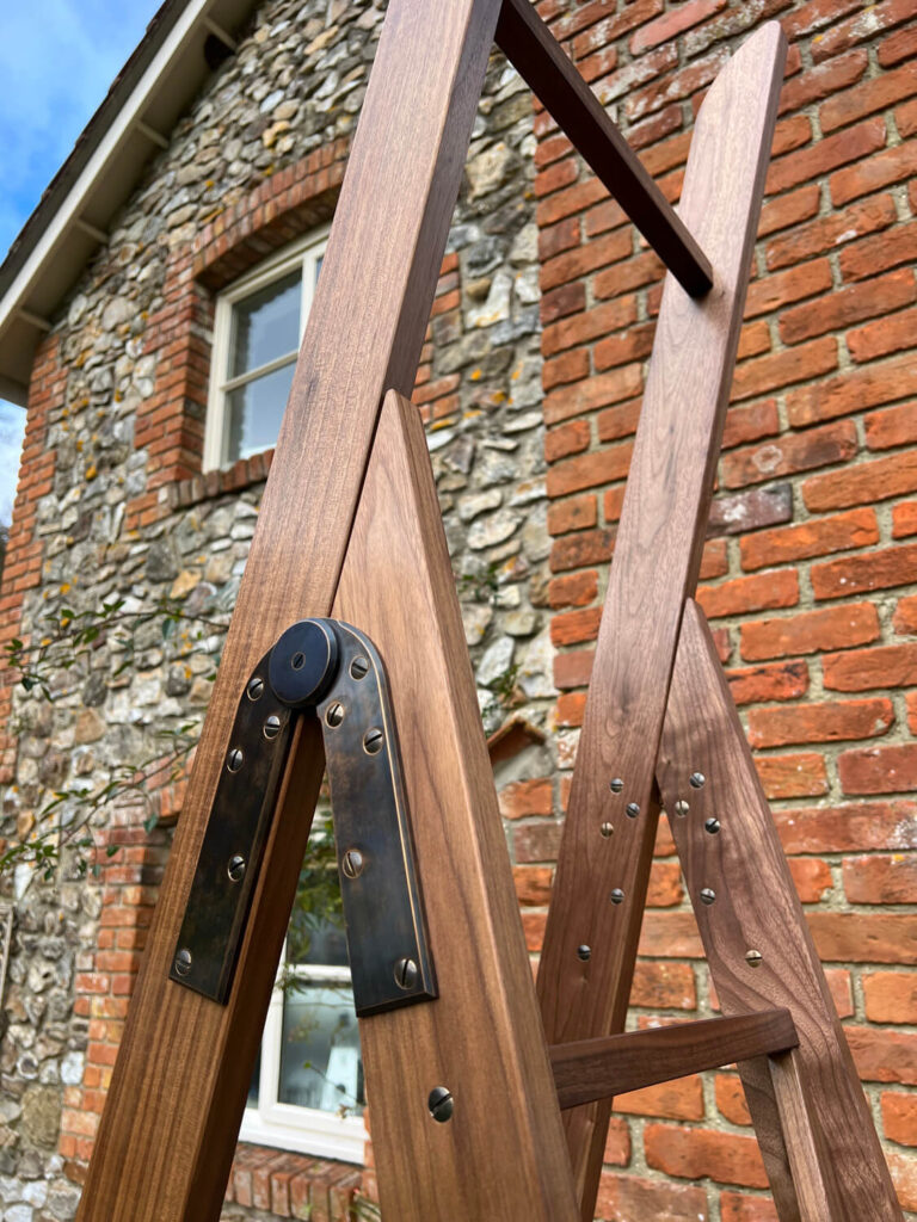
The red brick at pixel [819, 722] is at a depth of 1.85 metres.
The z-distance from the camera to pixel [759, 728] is 1.89 metres.
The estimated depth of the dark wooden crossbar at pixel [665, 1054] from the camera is 1.16 metres.
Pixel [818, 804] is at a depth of 1.83 metres.
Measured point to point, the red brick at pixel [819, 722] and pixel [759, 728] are 0.09 metres apart.
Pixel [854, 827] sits 1.79 metres from the camera.
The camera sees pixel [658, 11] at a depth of 2.27 metres.
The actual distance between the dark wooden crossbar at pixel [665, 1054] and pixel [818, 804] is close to 0.75 metres.
